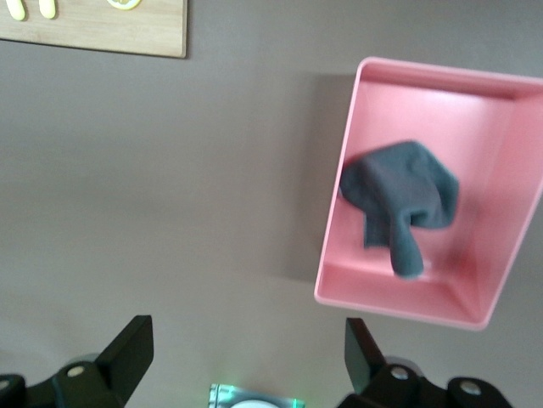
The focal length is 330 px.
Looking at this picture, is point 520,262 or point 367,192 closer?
point 367,192

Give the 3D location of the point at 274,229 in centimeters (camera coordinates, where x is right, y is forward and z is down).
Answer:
(0.1, 54.8, 3.9)

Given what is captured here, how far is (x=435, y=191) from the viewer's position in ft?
1.53

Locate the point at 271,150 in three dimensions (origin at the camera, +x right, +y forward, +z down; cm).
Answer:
(-0.3, 50.8, -8.4)

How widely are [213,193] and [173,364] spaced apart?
0.38m

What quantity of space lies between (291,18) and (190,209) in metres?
0.33

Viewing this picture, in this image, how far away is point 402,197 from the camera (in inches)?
17.14

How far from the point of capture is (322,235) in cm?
54.3

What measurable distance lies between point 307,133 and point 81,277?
1.643 ft

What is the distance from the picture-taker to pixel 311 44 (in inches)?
17.95

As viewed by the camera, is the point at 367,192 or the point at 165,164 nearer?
the point at 367,192

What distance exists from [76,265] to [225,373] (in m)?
0.36

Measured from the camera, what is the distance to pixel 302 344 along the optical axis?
613mm

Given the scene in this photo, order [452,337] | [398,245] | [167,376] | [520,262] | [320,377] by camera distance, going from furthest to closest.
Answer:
[167,376]
[320,377]
[452,337]
[520,262]
[398,245]

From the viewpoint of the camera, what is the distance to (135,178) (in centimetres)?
54.7

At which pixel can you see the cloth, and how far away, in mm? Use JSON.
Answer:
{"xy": [403, 195], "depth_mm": 437}

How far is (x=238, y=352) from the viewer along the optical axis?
635 mm

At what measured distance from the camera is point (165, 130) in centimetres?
51.6
